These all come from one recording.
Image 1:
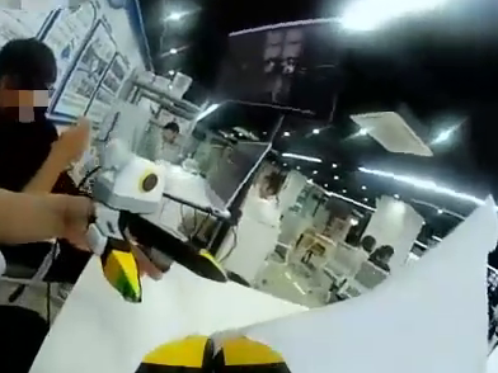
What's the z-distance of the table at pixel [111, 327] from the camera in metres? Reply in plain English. It's 0.29 m away.
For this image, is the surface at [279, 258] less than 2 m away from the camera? no
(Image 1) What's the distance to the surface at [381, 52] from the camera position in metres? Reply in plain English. 2.14 m.
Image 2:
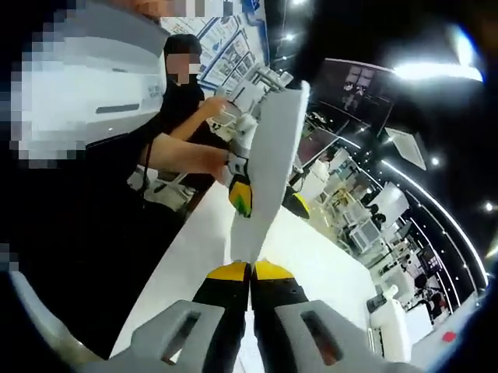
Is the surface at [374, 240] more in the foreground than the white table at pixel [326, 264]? no
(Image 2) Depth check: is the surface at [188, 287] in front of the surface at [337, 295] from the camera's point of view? yes
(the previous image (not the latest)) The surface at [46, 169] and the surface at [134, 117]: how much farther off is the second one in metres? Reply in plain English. Something like 3.44 m.
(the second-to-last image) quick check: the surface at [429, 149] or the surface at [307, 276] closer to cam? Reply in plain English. The surface at [429, 149] is nearer.
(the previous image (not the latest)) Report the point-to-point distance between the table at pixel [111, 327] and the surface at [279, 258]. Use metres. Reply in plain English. Roughly 2.83 m.
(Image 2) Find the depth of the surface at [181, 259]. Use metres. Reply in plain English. Estimated at 0.26 m.
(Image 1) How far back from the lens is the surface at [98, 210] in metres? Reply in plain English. Approximately 0.26 m.
